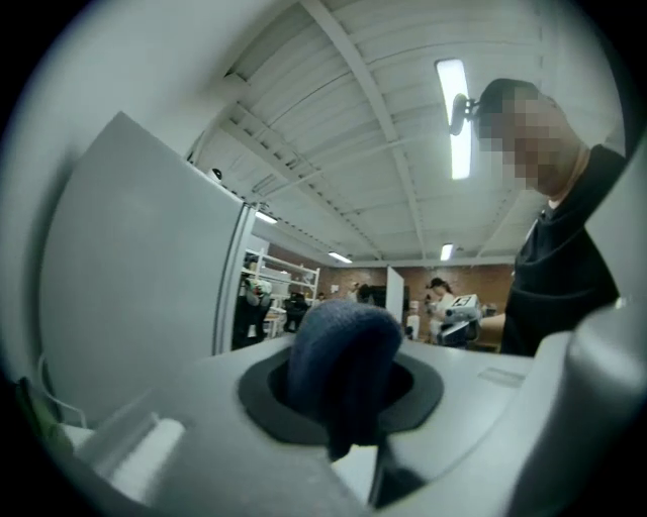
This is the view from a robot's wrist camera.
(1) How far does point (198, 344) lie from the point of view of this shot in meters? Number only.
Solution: 0.30
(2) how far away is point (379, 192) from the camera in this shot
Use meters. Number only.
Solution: 2.19
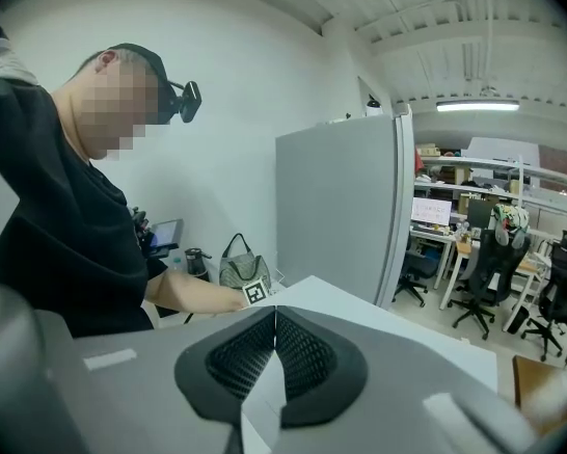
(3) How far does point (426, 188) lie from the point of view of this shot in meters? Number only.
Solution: 2.22
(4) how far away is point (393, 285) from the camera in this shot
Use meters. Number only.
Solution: 0.43
